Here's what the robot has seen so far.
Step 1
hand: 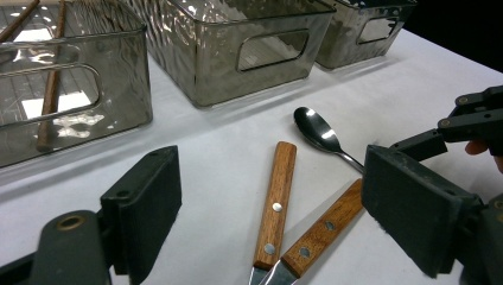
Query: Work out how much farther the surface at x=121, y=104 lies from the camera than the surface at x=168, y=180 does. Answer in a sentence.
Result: Subtracting the depth of the surface at x=168, y=180 from that of the surface at x=121, y=104 gives 9.3 cm.
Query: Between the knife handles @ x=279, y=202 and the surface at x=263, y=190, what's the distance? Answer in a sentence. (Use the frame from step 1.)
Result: The knife handles @ x=279, y=202 and the surface at x=263, y=190 are 2.0 cm apart.
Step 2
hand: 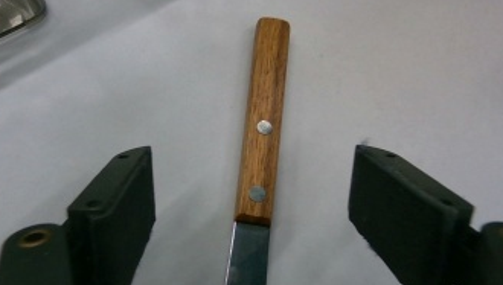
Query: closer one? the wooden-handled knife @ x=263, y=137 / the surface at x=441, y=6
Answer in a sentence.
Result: When the wooden-handled knife @ x=263, y=137 and the surface at x=441, y=6 are compared by distance to the camera, the closer is the wooden-handled knife @ x=263, y=137.
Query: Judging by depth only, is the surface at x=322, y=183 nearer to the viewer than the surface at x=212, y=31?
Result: Yes.
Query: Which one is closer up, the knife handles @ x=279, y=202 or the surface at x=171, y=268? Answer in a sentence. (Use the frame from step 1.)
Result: For the knife handles @ x=279, y=202 versus the surface at x=171, y=268, closer to the camera is the surface at x=171, y=268.
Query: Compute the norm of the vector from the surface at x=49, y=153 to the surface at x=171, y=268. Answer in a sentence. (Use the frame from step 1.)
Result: In the real scene, the surface at x=49, y=153 and the surface at x=171, y=268 are separated by 11.2 cm, point to point.
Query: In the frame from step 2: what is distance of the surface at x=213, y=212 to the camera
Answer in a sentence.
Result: The camera is separated from the surface at x=213, y=212 by 12.4 cm.
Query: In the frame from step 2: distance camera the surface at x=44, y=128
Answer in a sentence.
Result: From the lens, the surface at x=44, y=128 is about 12.9 cm away.
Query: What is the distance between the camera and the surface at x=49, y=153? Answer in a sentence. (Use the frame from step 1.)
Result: The surface at x=49, y=153 has a depth from the camera of 16.7 cm.
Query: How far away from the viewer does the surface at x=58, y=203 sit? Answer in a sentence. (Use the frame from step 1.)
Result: Looking through the camera, the surface at x=58, y=203 is about 14.9 cm away.
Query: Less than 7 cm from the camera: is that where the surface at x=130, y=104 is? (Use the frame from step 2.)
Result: No.
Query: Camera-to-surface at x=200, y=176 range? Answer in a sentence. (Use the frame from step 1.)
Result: From where the picture was taken, the surface at x=200, y=176 is about 18.0 cm away.
